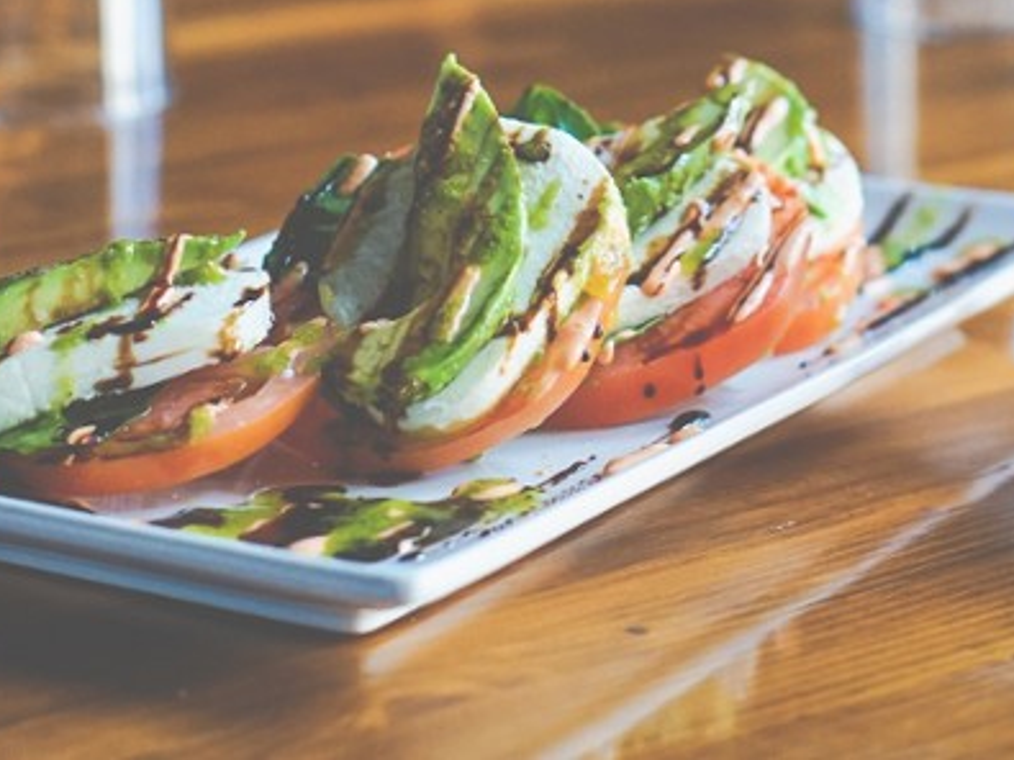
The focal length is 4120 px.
* **Euclidean the caprese salad near x=417, y=299–the avocado slice near x=442, y=255:** 0.9 cm.
* **the avocado slice near x=442, y=255 distance from lens:** 74.7 cm.
* **point-to-point distance the mozzarella slice near x=98, y=358–the white rectangular plate near x=440, y=530:** 6.7 cm.
* **the white rectangular plate near x=440, y=530 range from camera:** 71.6 cm.
